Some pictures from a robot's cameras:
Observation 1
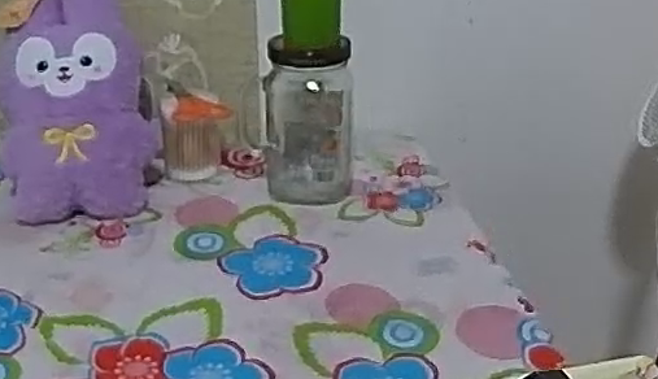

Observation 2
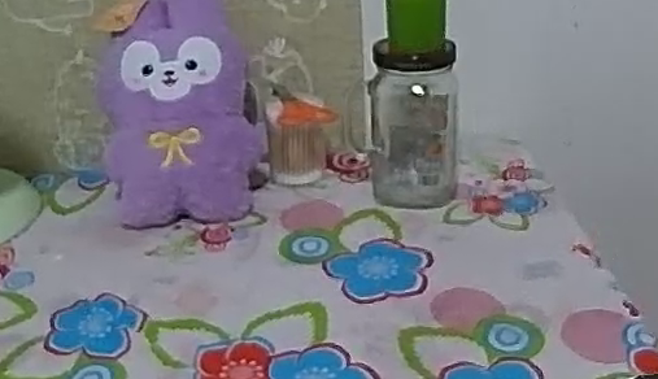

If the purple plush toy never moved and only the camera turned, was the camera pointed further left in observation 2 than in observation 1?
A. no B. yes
B. yes
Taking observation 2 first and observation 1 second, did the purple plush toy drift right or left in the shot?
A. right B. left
B. left
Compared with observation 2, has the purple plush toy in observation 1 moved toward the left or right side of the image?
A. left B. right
A. left
